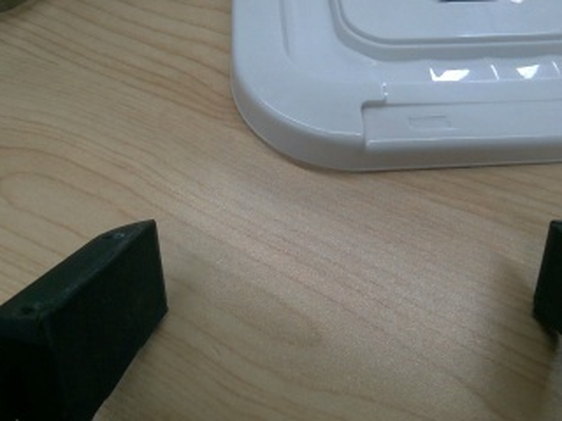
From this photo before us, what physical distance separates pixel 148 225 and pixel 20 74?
4.06 inches

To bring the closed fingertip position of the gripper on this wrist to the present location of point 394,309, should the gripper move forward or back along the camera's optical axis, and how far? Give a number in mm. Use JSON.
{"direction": "back", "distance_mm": 18}

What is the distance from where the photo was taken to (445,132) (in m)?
0.10

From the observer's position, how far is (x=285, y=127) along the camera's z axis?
108 millimetres

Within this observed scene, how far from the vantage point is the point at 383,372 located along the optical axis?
86 mm

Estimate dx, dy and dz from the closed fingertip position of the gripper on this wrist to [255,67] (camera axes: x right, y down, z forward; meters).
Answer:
(-0.027, -0.050, 0.005)

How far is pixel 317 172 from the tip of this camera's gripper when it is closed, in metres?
0.02

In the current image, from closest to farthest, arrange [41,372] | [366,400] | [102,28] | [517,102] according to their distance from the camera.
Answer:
1. [41,372]
2. [366,400]
3. [517,102]
4. [102,28]

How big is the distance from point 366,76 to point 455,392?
0.307 feet

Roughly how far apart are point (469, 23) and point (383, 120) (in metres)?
0.05

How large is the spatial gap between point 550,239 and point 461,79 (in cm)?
6.5

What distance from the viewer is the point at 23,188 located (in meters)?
0.12

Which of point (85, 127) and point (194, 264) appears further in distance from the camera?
point (85, 127)

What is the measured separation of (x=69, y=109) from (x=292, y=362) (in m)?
0.11

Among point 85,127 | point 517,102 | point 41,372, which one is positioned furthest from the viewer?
point 85,127

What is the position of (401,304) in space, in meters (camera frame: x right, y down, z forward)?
(0.030, 0.023, 0.093)

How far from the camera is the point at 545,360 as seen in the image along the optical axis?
84mm

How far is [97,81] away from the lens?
0.14 m

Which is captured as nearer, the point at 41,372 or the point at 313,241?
the point at 41,372

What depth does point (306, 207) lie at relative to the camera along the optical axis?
0.11 meters

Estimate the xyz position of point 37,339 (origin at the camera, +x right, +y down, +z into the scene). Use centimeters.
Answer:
(-3.2, 1.7, 5.3)

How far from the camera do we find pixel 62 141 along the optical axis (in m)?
0.12

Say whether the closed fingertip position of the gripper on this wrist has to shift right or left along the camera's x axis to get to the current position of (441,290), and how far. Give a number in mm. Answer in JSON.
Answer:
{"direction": "right", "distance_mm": 21}

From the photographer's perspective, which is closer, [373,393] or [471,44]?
[373,393]

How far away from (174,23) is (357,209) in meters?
0.10

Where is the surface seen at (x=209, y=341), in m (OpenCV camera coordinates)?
(-0.017, 0.031, 0.093)

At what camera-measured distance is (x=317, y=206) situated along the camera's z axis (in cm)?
10.7
